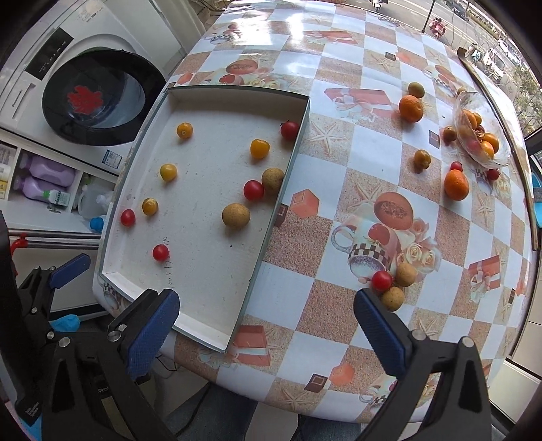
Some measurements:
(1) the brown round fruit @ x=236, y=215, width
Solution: 3 cm
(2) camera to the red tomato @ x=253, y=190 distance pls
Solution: 21 cm
